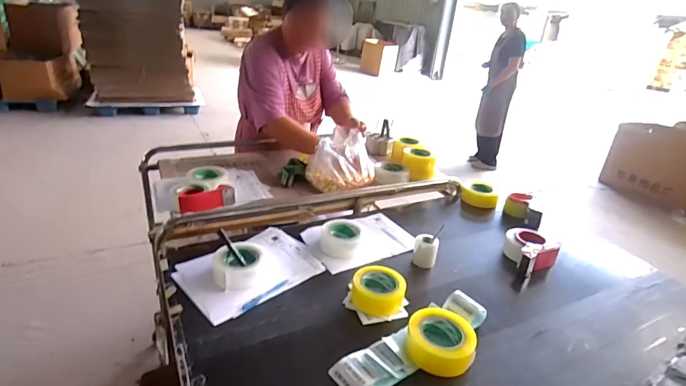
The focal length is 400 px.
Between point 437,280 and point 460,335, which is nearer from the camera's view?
point 460,335

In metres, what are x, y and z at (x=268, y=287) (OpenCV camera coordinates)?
(-0.168, 0.212, 0.892)

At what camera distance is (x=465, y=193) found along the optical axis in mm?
1464

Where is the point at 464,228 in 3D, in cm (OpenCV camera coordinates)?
(37.5, 10.9, 122.3)

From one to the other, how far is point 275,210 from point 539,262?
77.0 cm

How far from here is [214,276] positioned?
0.899 meters

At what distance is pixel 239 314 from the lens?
816 millimetres

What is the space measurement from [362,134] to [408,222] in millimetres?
374

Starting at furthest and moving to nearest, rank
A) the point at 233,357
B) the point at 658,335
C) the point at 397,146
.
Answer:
the point at 397,146, the point at 658,335, the point at 233,357

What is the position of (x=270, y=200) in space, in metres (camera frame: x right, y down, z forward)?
(-0.214, 0.022, 1.167)

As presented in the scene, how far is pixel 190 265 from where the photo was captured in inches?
37.09

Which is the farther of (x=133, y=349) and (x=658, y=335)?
(x=133, y=349)

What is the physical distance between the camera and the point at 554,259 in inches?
44.00

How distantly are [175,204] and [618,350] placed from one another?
1.129 metres

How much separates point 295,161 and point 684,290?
1.179 m

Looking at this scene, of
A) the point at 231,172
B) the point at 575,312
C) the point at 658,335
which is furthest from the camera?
the point at 231,172

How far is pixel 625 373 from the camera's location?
755mm

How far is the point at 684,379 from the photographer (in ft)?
2.337

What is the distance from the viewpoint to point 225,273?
0.889 meters

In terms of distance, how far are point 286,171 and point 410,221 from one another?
1.442 ft

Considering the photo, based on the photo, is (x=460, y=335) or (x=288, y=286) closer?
(x=460, y=335)

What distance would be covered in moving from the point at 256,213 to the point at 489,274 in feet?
2.181

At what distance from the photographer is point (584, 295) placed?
1018mm
